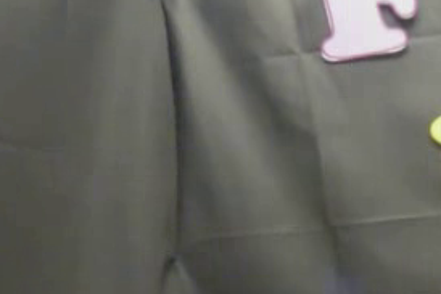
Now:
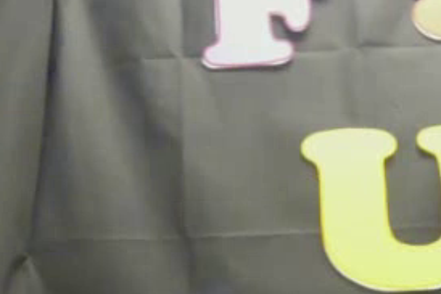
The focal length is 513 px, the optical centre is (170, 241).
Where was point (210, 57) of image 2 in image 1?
[328, 50]
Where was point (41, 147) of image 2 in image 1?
[176, 150]
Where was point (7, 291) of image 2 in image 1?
[161, 292]
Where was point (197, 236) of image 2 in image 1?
[342, 226]
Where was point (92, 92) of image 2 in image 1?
[219, 93]
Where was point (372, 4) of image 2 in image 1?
out of view
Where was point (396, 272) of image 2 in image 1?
out of view
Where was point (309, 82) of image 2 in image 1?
[427, 67]
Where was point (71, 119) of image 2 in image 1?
[203, 122]
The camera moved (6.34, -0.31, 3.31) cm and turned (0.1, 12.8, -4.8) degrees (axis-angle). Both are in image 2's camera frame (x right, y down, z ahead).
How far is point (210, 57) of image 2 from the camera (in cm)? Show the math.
Match in image 1: (328, 50)
Lens distortion: too large to triangulate
Estimated depth ≈ 104.0 cm
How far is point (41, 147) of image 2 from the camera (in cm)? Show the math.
Match in image 1: (176, 150)
Lens distortion: too large to triangulate
Estimated depth ≈ 108.7 cm
